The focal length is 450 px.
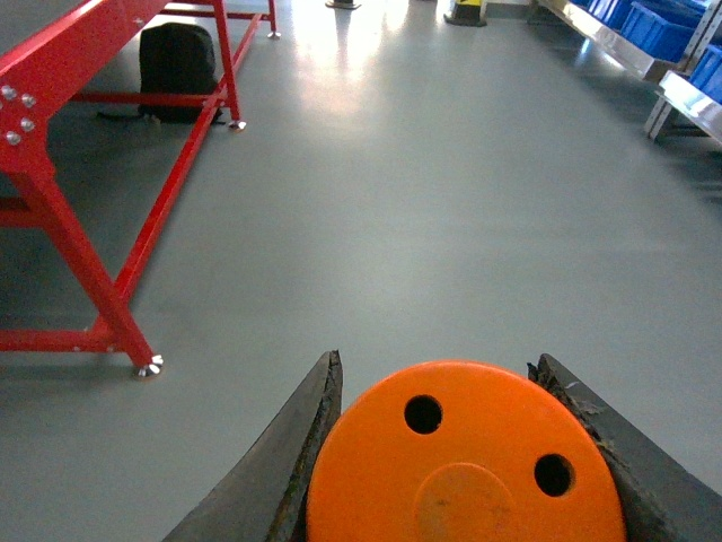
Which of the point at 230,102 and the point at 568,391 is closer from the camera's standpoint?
the point at 568,391

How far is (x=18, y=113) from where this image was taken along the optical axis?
0.690 meters

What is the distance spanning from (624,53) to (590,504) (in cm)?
297.6

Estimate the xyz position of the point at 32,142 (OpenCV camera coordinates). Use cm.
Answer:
(-54.0, -22.2, 72.1)

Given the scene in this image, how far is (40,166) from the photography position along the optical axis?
0.741 meters

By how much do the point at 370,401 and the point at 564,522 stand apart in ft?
0.106

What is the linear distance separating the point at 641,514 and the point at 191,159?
1925 mm

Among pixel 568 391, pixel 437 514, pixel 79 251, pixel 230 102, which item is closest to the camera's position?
pixel 437 514

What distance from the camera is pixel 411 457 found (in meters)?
0.067

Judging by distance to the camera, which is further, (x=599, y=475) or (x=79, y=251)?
(x=79, y=251)

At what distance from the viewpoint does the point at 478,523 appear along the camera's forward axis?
2.43 inches

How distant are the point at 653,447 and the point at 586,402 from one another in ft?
0.039

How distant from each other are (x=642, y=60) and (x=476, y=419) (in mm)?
2844

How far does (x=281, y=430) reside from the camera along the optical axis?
0.074 meters

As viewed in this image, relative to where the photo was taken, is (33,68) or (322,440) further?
(33,68)

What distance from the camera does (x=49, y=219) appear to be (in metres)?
0.800

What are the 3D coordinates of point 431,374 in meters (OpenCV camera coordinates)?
(0.010, 0.015, 0.072)

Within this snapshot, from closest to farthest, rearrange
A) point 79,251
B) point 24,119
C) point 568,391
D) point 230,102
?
point 568,391 < point 24,119 < point 79,251 < point 230,102

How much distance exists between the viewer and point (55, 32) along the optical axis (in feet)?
2.581

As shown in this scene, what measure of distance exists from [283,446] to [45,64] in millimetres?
955

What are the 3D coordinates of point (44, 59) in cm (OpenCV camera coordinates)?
(-54.5, -37.3, 75.6)

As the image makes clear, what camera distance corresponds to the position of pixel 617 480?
0.066 meters

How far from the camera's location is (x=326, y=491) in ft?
0.216
